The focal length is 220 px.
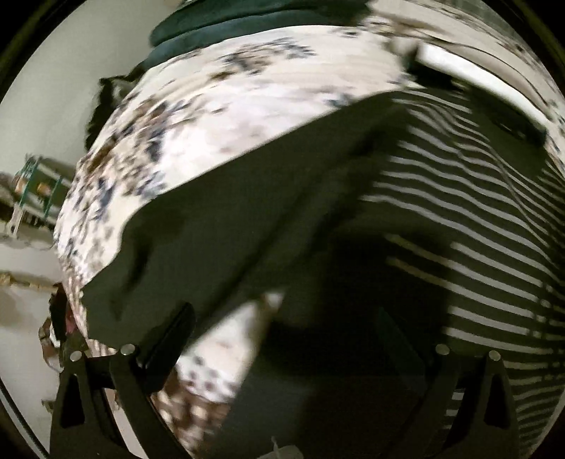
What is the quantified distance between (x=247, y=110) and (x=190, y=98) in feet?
0.595

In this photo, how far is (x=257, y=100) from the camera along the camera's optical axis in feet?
0.899

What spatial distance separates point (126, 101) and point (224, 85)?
2.017ft

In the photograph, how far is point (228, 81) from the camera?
322 mm

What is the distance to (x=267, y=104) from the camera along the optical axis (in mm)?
265

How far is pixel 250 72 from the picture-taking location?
12.47 inches

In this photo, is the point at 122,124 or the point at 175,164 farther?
the point at 122,124

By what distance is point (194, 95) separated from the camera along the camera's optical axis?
33.7cm

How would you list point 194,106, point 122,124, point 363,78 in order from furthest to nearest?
point 122,124
point 194,106
point 363,78

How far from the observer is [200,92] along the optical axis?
33.6 cm

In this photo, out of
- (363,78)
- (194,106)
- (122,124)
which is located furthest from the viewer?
(122,124)

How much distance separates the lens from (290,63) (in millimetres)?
300

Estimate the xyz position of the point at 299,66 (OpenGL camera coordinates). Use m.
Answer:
(0.029, 0.306, -0.288)

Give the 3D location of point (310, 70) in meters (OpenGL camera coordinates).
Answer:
(0.046, 0.285, -0.278)

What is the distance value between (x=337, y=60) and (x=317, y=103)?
0.151 m

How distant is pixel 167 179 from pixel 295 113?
0.201 metres

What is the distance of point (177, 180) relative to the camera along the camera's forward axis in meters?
0.261

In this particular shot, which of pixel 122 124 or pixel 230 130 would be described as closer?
pixel 230 130

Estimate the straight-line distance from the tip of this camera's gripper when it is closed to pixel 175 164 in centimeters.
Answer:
26.0

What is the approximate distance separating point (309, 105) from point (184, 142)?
197mm

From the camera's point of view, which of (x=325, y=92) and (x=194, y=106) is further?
(x=194, y=106)

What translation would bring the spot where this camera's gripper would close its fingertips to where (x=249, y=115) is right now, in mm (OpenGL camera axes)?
(-48, 211, -135)

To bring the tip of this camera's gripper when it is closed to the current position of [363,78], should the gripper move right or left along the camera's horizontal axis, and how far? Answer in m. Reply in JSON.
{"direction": "right", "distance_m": 0.123}

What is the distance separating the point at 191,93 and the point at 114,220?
11.85 inches

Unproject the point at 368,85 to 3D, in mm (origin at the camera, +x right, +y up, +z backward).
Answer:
(124, 227, -239)

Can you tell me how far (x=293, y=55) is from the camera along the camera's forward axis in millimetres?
313
